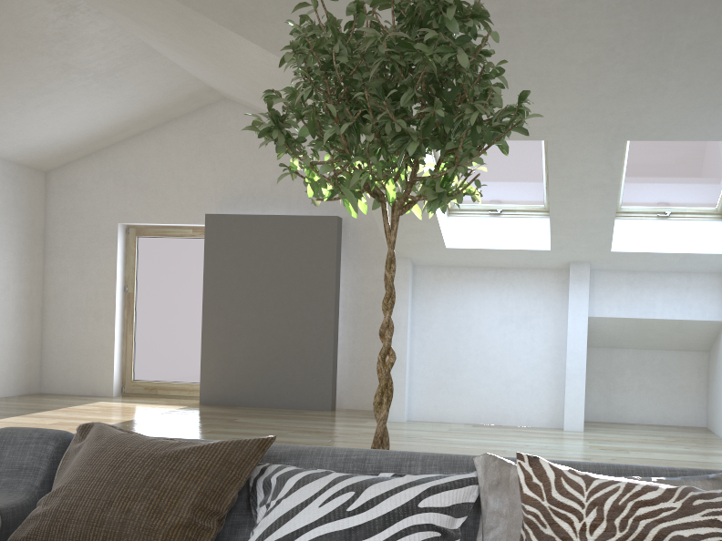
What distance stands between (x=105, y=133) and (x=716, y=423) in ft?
25.3

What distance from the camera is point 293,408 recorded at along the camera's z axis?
942 cm

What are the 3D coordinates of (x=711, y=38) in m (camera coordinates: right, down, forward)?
(2.21, -1.47, 5.04)

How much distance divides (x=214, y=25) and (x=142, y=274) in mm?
5397

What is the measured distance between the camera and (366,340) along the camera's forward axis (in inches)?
377

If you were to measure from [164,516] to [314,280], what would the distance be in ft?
25.3

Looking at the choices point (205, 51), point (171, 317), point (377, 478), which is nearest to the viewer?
point (377, 478)

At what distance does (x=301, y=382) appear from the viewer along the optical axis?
9417 millimetres

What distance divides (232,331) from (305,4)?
7.54m

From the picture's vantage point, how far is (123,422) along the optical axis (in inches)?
309

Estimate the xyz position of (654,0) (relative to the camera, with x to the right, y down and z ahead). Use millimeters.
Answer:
(1761, -1626, 4854)

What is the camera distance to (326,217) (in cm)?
949

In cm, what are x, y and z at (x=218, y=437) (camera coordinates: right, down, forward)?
(-120, 142, 694)

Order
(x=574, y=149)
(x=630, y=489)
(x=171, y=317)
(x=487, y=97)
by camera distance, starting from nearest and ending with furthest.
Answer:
(x=630, y=489) → (x=487, y=97) → (x=574, y=149) → (x=171, y=317)

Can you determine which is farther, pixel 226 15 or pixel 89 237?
pixel 89 237

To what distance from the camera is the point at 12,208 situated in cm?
1019

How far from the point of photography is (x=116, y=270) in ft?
34.4

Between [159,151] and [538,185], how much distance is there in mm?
5032

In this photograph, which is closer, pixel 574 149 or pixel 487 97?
pixel 487 97

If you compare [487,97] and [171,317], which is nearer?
[487,97]

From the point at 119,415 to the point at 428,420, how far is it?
3124 mm

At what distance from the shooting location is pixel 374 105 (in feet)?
7.50

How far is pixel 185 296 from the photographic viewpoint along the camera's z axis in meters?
10.4
